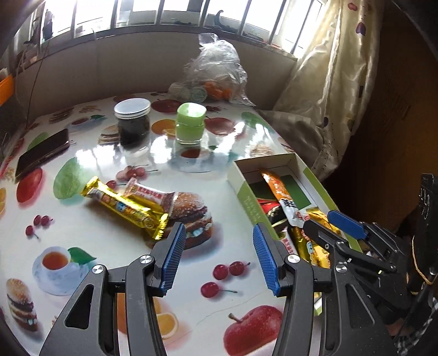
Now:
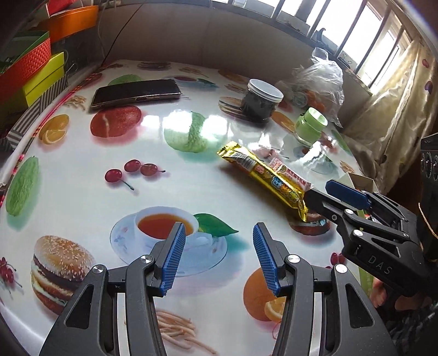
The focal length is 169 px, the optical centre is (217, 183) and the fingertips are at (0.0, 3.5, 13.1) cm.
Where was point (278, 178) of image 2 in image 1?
[122, 202]
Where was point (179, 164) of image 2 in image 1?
[61, 210]
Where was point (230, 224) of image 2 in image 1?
[90, 252]
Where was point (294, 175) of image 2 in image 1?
[147, 191]
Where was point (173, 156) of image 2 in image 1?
[57, 204]
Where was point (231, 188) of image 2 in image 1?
[93, 221]
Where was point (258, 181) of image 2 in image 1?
[110, 209]
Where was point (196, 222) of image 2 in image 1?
[69, 255]
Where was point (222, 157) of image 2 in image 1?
[84, 195]
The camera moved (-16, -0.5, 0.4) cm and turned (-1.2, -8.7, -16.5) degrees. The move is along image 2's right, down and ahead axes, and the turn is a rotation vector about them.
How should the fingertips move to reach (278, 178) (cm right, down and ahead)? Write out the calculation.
Same point in image 1: (122, 202)
Lens distortion: too large to triangulate
Depth by eye ≈ 19.2 cm
Right of the camera ≈ 7.3 cm
Down from the camera ≈ -0.7 cm
From the fingertips = (right, down, depth) - fingertips = (7.3, -0.7, 19.2) - (0.0, 3.5, 13.1) = (7.3, -4.2, 6.1) cm
Would closing now pinch that exact spot? no
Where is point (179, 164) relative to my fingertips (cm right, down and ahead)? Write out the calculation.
Same point in image 1: (61, 210)
Lens distortion: too large to triangulate
Depth by eye ≈ 19.2 cm
Right of the camera ≈ -4.4 cm
Down from the camera ≈ -2.3 cm
From the fingertips = (right, down, depth) - fingertips = (-4.4, -2.3, 19.2) - (0.0, 3.5, 13.1) = (-4.4, -5.8, 6.1) cm
Would closing now pinch that exact spot? no
